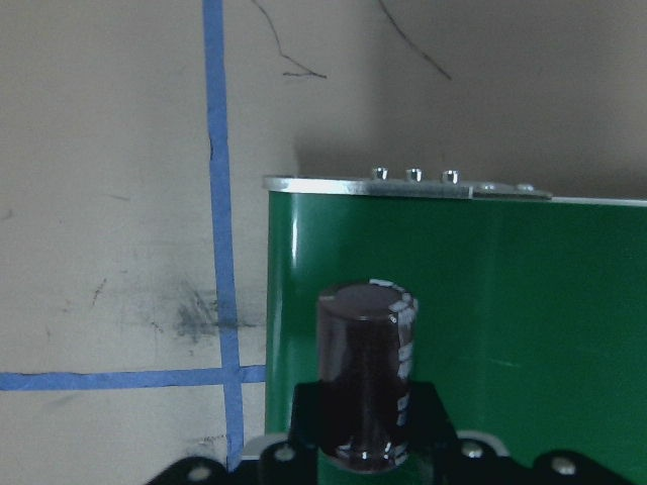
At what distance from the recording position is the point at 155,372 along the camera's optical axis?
0.268m

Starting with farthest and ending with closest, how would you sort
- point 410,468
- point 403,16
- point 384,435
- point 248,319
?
1. point 248,319
2. point 403,16
3. point 410,468
4. point 384,435

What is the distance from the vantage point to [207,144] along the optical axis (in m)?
0.248

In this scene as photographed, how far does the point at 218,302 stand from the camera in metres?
0.262

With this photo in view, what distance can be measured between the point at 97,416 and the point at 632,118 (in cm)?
34.4

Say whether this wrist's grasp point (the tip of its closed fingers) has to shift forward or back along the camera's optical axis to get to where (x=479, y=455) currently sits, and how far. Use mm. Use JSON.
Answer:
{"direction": "back", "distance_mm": 50}

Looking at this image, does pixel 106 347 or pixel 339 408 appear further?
pixel 106 347

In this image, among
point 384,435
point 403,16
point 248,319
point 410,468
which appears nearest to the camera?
point 384,435

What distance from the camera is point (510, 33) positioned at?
0.243 metres

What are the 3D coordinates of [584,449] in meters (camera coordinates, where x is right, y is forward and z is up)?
(0.114, 0.206, -0.092)

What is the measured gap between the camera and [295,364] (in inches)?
7.77

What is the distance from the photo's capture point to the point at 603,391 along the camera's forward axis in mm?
203

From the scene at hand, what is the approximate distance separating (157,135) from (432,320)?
0.168 m

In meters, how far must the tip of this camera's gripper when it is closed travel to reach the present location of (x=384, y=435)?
0.027

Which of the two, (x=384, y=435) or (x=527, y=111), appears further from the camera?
(x=527, y=111)

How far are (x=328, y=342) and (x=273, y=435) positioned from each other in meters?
0.029

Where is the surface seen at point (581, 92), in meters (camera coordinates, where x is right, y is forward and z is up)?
(0.136, 0.249, 0.080)

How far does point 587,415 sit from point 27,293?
28.9 centimetres

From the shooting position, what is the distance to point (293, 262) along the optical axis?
0.190 metres

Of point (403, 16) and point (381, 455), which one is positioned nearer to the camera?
point (381, 455)

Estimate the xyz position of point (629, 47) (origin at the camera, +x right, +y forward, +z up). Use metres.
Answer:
(0.160, 0.246, 0.103)

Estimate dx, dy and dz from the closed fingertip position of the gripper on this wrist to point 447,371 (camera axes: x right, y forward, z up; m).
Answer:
(0.039, 0.037, 0.004)

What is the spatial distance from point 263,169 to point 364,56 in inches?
3.11

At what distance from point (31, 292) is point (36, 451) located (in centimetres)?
9.7

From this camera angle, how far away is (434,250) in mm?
191

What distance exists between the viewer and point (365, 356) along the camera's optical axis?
5.08 inches

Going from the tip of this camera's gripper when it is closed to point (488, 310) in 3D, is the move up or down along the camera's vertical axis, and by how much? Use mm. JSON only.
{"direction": "up", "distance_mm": 30}
